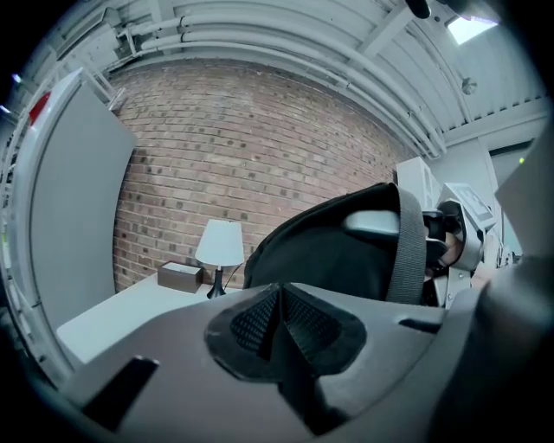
Q: What's the range from the camera to the spot at <212, 215>?
A: 656 mm
Q: What's the 3D distance the spot at <346, 225> to the spot at <313, 109>?
A: 1165 mm
Q: what is distance of the spot at <370, 177> to the camera
A: 953 mm
Q: Give the 3D distance separating the spot at <389, 221> and the spot at <233, 306>.
A: 144 mm
Q: The spot at <313, 109> is how far from the camera?
A: 844 mm
Q: Does the camera see the spot at <233, 306> from a shorter distance than the spot at <356, 186>? True or false?
A: True
Q: So how far away from us is the spot at <346, 225> in this picture?
A: 128 mm
